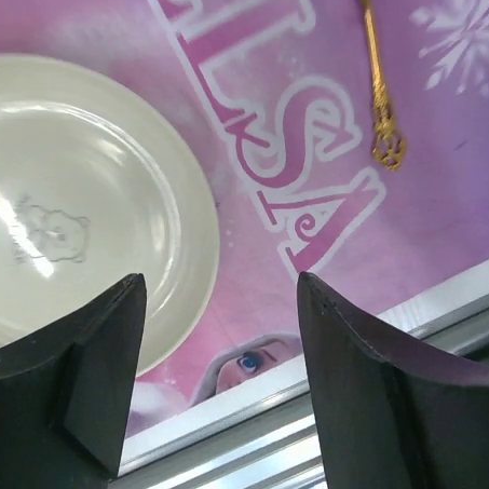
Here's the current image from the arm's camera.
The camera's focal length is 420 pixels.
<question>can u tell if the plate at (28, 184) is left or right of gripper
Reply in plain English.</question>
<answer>Measured against the claw, the plate at (28, 184) lies left.</answer>
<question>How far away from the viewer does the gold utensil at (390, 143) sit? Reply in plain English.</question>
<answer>The camera's distance to the gold utensil at (390, 143) comes out to 9.9 in.</answer>
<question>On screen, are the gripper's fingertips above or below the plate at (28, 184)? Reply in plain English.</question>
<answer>In the photo, the gripper's fingertips are below the plate at (28, 184).</answer>
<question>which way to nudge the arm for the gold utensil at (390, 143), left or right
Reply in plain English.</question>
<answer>The side of the gripper that the gold utensil at (390, 143) is on is the right.</answer>
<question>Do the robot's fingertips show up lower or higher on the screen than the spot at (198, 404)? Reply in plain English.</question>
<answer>In the image, the robot's fingertips appear higher than the spot at (198, 404).</answer>
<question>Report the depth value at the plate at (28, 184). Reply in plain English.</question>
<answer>The camera is separated from the plate at (28, 184) by 9.4 in.</answer>
